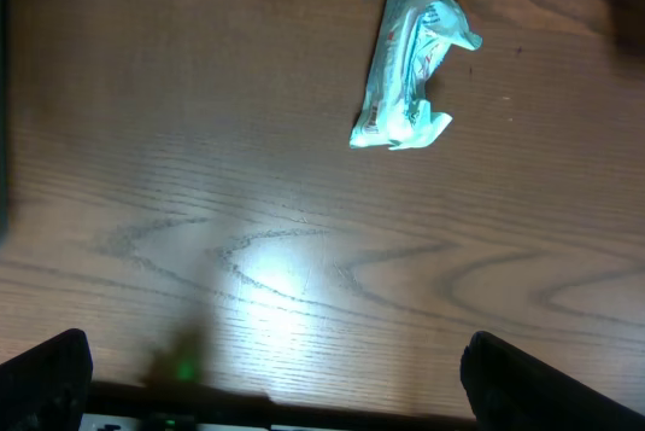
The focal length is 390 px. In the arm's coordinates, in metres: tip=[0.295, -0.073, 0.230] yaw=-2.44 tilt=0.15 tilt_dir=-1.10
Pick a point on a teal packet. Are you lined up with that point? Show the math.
Teal packet: at (424, 25)
Spot straight below the gripper: (264, 166)
Error right in the image: about 0.101 m
Error up in the image: about 0.101 m
Image right, in the arm's axes = (cos(yaw), sin(yaw)) = (cos(-2.44), sin(-2.44)) = (-0.764, -0.645)
Image up, in the arm's axes = (-sin(yaw), cos(yaw)) = (0.645, -0.764)
Move = error right * image right + error up * image up = 0.101 * (-0.764, -0.645) + 0.101 * (0.645, -0.764) = (-0.012, -0.142) m
Goal = tip + move = (0.295, -0.073) + (-0.012, -0.142) = (0.283, -0.215) m
Length of the move = sqrt((-0.012)^2 + (-0.142)^2) = 0.143 m
Lined up (within 0.02 m)? 0.143 >= 0.02, so no
